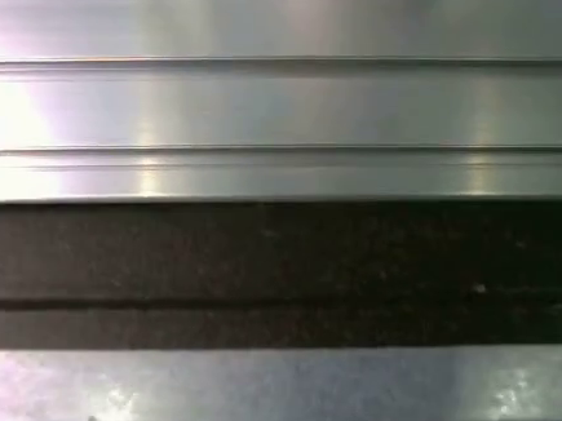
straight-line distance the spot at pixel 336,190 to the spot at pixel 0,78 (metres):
0.158
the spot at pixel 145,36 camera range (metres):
0.234
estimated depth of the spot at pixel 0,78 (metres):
0.234
